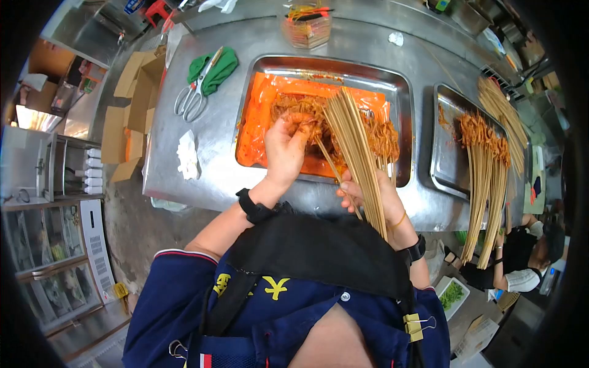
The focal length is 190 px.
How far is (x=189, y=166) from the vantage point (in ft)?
1.387

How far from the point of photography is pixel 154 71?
802mm

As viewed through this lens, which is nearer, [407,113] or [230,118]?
[407,113]

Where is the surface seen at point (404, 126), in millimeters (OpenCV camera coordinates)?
(267, -126, 360)

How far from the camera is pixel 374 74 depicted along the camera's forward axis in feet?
1.235

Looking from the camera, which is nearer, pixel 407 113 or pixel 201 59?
pixel 407 113

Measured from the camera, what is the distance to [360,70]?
38.4cm

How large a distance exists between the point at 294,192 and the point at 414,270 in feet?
0.947

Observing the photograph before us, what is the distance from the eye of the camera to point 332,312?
0.512ft

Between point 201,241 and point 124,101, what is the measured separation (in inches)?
78.00

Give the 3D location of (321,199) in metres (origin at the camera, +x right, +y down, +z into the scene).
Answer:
(0.071, 0.037, 0.393)

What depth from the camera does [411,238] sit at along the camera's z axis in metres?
0.250

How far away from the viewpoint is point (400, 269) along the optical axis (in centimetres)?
19.3

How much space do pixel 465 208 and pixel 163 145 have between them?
871 millimetres

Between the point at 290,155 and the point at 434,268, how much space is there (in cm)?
117.0

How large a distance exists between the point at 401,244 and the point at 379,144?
0.637 ft

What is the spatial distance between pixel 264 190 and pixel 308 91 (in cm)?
26.7

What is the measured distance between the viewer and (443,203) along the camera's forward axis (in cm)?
36.1

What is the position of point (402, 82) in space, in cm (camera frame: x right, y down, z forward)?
(28.2, -24.5, 35.4)

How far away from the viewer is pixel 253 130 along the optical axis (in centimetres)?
40.3
